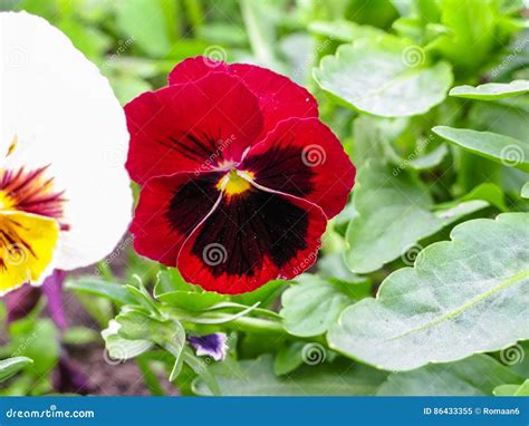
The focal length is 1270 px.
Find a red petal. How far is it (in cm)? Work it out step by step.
Pixel: (252, 242)
Endpoints: (179, 268), (324, 216)
Span in the image = √((324 - 179)² + (268 - 216)²) = 154 px
True span ≈ 4.2 cm
Distance from the camera = focal length × true span / span in the image = 1270 × 4.2 / 154 = 34.6 cm
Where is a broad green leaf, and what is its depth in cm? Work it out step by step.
Pixel: (294, 381)
Endpoints: (198, 379), (383, 379)
Span in the image = 383 - 198 = 185 px
True span ≈ 5.6 cm
Distance from the camera = focal length × true span / span in the image = 1270 × 5.6 / 185 = 38.4 cm
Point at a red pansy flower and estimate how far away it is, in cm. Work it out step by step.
Pixel: (232, 175)
Endpoints: (185, 61), (275, 278)
Span in the image = √((275 - 185)² + (278 - 61)²) = 235 px
True span ≈ 6.3 cm
Distance from the camera = focal length × true span / span in the image = 1270 × 6.3 / 235 = 34.0 cm
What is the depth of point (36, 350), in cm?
45.4
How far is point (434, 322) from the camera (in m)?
0.341
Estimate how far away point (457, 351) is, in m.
0.333
